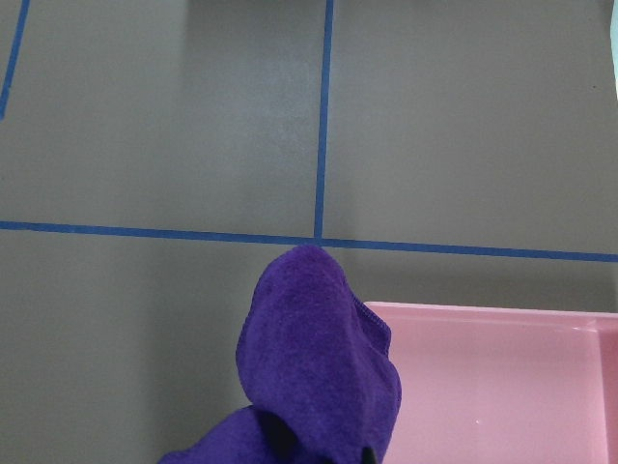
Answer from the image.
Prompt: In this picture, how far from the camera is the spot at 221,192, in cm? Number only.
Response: 54.6

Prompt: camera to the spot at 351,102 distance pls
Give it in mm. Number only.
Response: 581

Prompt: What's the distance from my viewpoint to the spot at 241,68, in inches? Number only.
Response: 22.9

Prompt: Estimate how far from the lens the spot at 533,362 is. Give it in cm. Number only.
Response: 52.5

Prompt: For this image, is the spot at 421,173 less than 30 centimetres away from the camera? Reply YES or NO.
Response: NO

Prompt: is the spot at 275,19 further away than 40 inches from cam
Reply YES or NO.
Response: NO

